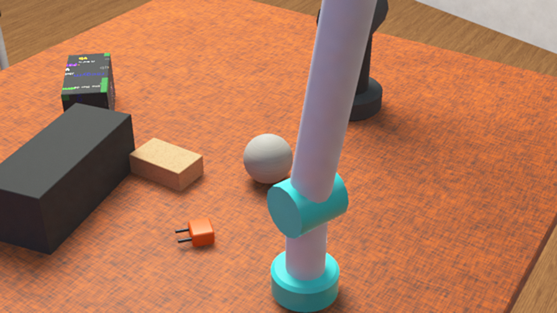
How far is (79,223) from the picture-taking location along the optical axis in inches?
35.80

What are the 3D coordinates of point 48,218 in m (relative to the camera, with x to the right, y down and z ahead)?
(-0.265, 0.072, 0.844)

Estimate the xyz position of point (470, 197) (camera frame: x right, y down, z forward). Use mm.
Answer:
(253, 54, 967)

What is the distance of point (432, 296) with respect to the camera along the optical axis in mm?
811

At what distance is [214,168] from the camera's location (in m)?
1.019

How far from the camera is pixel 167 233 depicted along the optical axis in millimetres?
900

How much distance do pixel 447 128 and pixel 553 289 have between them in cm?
108.3

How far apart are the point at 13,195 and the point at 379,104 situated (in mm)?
566

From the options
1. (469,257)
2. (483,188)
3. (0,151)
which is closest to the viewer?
(469,257)

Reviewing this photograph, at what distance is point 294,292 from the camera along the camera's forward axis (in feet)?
2.531

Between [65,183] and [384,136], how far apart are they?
0.473 meters

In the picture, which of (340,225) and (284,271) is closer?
(284,271)

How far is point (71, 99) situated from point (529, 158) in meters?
0.657

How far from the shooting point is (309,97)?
649 millimetres

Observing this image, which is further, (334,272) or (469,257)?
(469,257)

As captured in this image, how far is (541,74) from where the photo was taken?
1.268 m

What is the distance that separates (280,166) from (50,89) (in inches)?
18.70

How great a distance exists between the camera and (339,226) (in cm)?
91.4

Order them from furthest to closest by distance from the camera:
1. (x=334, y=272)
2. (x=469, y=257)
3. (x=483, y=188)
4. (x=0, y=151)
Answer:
1. (x=0, y=151)
2. (x=483, y=188)
3. (x=469, y=257)
4. (x=334, y=272)

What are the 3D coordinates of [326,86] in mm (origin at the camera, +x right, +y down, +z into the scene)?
(41, -60, 629)

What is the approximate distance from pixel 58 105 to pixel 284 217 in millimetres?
574

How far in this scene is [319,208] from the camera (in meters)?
0.724
